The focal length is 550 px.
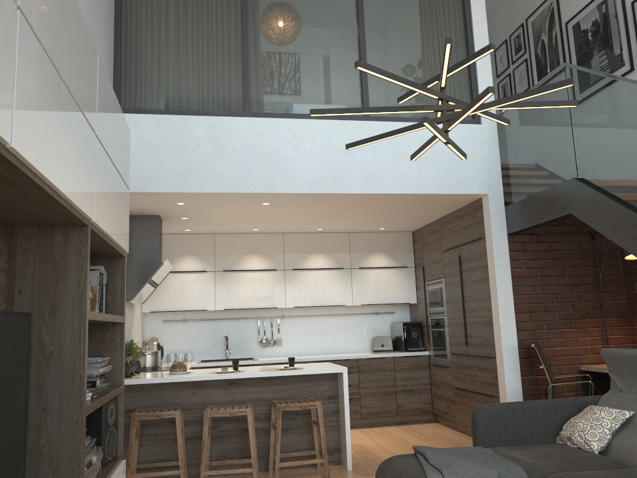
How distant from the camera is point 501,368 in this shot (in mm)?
5092

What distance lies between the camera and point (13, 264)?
2.27 metres

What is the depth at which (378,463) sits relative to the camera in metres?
4.85

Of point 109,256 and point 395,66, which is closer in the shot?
point 109,256

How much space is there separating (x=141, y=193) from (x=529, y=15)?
17.4 ft

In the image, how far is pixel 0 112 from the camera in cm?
133

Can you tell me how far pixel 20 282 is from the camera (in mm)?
2264

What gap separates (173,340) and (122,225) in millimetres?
4014

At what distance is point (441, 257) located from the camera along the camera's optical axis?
6.39 metres

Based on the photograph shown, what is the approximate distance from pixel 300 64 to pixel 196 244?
268cm

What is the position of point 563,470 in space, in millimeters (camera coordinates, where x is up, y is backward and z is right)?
(-1246, -2967, 1317)

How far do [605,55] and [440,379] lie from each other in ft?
12.9

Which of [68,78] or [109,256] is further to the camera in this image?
[109,256]

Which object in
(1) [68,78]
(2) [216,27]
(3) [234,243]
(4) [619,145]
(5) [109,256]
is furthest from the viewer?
(3) [234,243]

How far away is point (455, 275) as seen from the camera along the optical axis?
605 cm

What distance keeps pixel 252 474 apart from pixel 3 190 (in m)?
3.64

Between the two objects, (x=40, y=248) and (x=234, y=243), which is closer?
(x=40, y=248)

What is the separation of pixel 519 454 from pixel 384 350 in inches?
152

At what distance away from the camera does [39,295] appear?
227cm

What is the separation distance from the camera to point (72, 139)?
6.62 ft

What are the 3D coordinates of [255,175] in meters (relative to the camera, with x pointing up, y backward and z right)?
(0.56, -4.91, -0.56)

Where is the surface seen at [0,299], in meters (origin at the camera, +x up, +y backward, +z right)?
(-0.24, -2.20, -1.27)

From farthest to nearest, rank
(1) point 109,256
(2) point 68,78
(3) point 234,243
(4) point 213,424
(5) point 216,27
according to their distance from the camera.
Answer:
1. (3) point 234,243
2. (5) point 216,27
3. (4) point 213,424
4. (1) point 109,256
5. (2) point 68,78
